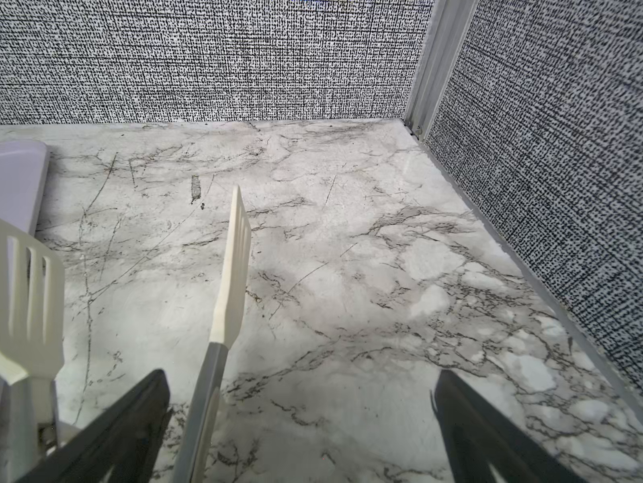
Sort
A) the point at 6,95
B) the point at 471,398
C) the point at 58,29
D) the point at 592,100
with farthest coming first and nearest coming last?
the point at 6,95 → the point at 58,29 → the point at 592,100 → the point at 471,398

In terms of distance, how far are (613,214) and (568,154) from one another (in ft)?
0.21

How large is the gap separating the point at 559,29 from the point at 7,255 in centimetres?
45.8

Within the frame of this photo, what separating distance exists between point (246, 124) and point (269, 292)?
10.46 inches

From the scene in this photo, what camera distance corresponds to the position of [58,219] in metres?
0.23

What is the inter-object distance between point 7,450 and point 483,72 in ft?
1.71

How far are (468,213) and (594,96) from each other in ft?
0.42

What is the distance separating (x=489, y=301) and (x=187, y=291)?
0.23 metres

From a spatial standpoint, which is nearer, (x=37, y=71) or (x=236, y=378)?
(x=236, y=378)

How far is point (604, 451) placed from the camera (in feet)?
0.54

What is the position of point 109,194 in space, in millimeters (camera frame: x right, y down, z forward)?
(-213, -44, 256)

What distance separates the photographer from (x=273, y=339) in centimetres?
18.3

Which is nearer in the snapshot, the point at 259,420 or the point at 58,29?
the point at 259,420

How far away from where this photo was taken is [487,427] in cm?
7.3

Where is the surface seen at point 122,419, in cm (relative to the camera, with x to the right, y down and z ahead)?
(-5.1, 4.3, 6.7)

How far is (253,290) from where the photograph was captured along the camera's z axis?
20.6 cm

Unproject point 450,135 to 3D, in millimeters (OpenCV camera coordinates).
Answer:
(193, -150, 417)

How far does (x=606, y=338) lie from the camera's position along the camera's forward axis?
255 millimetres

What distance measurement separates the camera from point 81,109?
14.28 inches

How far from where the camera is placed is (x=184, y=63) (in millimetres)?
357

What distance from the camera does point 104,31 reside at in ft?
1.04

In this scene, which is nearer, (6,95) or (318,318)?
(318,318)

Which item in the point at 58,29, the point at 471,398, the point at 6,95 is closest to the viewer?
the point at 471,398
